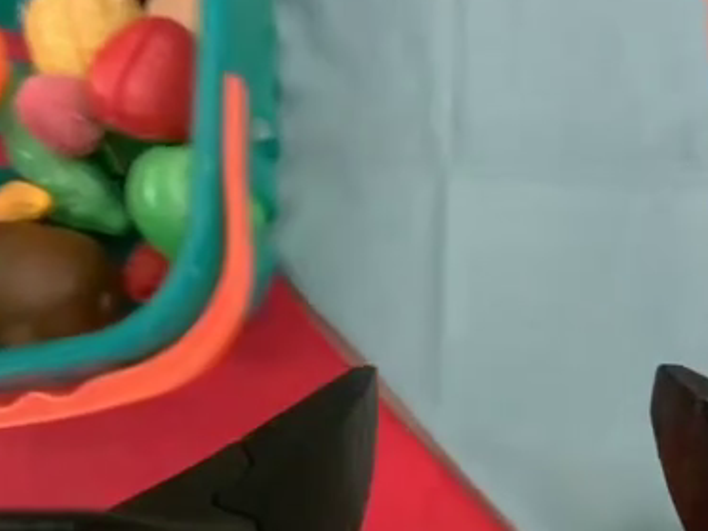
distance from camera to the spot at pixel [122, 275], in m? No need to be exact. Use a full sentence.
In camera coordinates, the spot at pixel [122, 275] has a depth of 0.26 m.
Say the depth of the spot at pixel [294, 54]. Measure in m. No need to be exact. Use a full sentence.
Relative to the camera, the spot at pixel [294, 54] sits at a depth of 0.29 m.
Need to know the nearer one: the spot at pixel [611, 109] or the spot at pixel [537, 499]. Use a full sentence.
Of the spot at pixel [611, 109] and the spot at pixel [537, 499], nearest the camera position is the spot at pixel [537, 499].
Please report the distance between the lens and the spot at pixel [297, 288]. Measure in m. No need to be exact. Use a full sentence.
From the viewpoint of this photo, the spot at pixel [297, 288] is 0.26 m away.
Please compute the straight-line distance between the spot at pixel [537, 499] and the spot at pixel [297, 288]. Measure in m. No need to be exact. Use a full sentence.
The segment joining the spot at pixel [537, 499] and the spot at pixel [297, 288] has a length of 0.12 m.
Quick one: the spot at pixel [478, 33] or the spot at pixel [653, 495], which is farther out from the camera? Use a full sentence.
Of the spot at pixel [653, 495] and the spot at pixel [478, 33], the more distant from the viewpoint is the spot at pixel [478, 33].
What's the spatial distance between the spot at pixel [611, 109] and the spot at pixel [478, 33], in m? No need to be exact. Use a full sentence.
The real-world distance between the spot at pixel [611, 109] and the spot at pixel [478, 33] is approximately 0.07 m.
